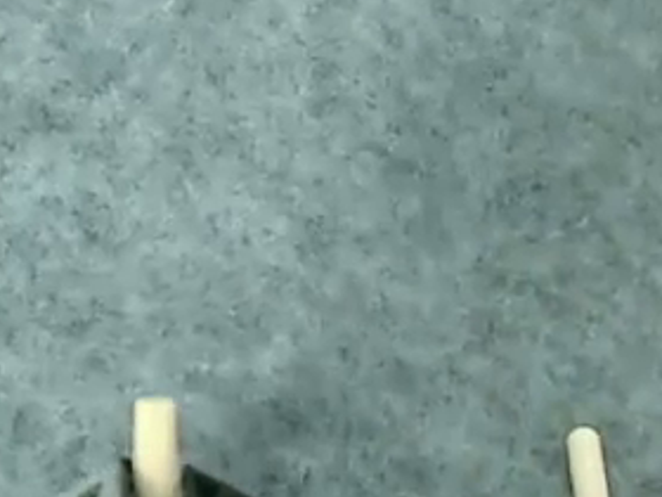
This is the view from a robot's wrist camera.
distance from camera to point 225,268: 7.7 inches
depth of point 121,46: 7.5 inches
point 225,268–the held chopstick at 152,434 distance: 2.4 inches
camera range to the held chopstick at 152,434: 5.4 inches
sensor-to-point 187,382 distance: 7.5 inches
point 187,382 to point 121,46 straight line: 2.4 inches
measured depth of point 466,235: 8.3 inches
